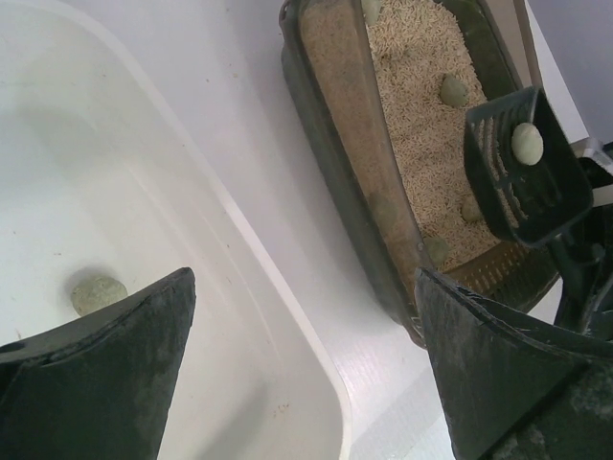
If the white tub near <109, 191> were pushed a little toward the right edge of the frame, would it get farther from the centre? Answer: No.
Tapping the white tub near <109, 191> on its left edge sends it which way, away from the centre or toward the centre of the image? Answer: Toward the centre.
